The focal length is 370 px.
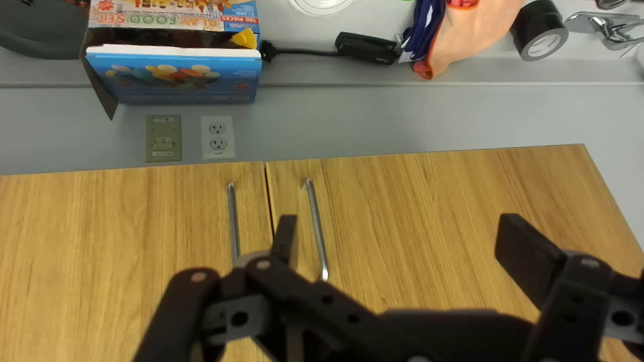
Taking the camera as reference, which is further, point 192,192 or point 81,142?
point 81,142

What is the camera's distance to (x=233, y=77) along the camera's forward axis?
0.712 metres

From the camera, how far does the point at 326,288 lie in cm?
9.7

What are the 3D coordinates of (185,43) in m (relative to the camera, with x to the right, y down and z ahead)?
(-0.246, -0.247, 0.657)

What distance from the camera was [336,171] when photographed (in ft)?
1.375

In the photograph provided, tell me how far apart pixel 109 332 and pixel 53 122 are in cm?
64.2

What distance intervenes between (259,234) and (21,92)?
0.734 meters

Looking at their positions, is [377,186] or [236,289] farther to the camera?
[377,186]

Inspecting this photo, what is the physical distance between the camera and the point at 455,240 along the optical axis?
41.1 cm

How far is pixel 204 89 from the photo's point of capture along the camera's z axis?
751mm

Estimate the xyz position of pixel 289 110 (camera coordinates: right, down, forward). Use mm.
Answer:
(-84, -173, 889)

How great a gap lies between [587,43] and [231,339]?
1.362m

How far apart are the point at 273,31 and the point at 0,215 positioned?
26.97 inches

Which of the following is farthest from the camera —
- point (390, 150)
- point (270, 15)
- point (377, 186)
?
point (390, 150)

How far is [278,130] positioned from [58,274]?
23.29 inches

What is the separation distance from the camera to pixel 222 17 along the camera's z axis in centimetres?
67.1

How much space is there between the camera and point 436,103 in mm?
999

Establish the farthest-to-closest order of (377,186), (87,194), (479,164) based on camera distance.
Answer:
(479,164)
(377,186)
(87,194)

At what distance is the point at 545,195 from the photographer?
0.468 m

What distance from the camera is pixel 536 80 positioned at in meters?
1.103

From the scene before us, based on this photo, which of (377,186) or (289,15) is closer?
(377,186)

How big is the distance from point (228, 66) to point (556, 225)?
1.872 feet

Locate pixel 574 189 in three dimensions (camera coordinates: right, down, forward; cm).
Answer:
(32.8, 0.9, 48.3)
